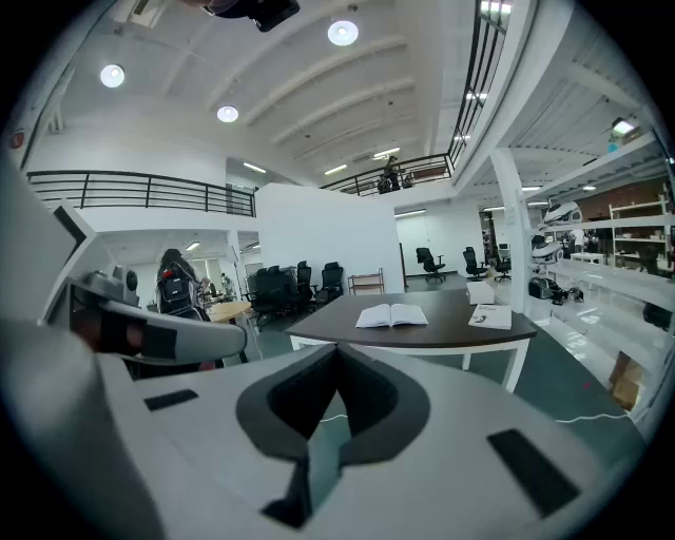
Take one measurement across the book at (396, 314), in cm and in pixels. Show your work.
Actual size: about 38.3 cm
Opposite edges: (359, 316), (423, 313)
Size in pixels = sqrt((423 - 359)^2 + (316 - 313)^2) = 64 px
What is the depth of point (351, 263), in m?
3.655
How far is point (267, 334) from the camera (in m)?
2.630
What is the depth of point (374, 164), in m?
7.091
